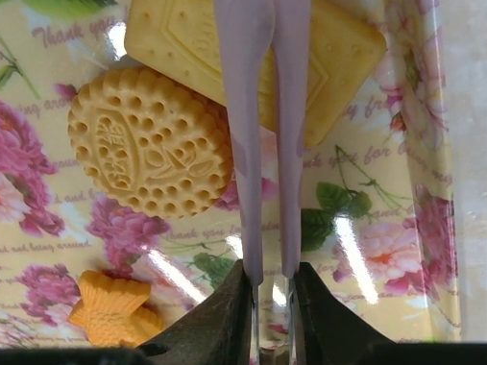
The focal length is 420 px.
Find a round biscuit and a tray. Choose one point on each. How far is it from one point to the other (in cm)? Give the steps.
Round biscuit: pixel (144, 139), depth ≈ 11.9 cm
Tray: pixel (425, 217), depth ≈ 13.4 cm
Offset in the image plane ≈ 8.8 cm
Depth offset = 13.4 − 11.9 = 1.5 cm
Straight-line distance = √(offset in the image plane² + depth offset²) = √(8.8² + 1.5²) = 8.9 cm
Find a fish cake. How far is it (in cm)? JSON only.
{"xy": [111, 309], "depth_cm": 18.4}
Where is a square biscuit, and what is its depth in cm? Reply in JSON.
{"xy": [341, 45], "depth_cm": 9.3}
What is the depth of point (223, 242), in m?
0.158
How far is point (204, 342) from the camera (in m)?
0.078
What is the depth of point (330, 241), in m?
0.151
